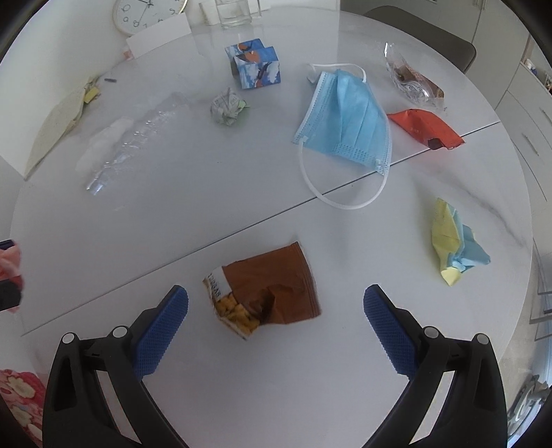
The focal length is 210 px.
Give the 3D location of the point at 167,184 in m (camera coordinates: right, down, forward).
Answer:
(-0.098, -0.036, 0.173)

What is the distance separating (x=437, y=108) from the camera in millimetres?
193

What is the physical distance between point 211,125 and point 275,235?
0.14 metres

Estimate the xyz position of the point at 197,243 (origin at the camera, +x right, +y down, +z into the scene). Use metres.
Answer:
(-0.058, 0.014, 0.149)

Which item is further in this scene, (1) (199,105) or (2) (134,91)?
(2) (134,91)

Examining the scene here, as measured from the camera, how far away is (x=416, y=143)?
0.563ft

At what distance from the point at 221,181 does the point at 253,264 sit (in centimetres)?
8.0

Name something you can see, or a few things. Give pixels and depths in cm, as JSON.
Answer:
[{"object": "table", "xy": [241, 193], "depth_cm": 16.2}]

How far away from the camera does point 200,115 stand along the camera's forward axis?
0.683ft

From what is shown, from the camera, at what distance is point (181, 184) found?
0.562ft

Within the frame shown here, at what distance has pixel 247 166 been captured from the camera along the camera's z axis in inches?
6.77

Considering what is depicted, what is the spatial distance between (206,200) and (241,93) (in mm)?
147

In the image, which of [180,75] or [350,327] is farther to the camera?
[180,75]

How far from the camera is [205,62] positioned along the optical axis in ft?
0.91

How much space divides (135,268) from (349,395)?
184 millimetres

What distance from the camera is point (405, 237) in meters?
0.14

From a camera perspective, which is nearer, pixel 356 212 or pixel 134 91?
pixel 356 212

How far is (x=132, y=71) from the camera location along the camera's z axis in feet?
1.11
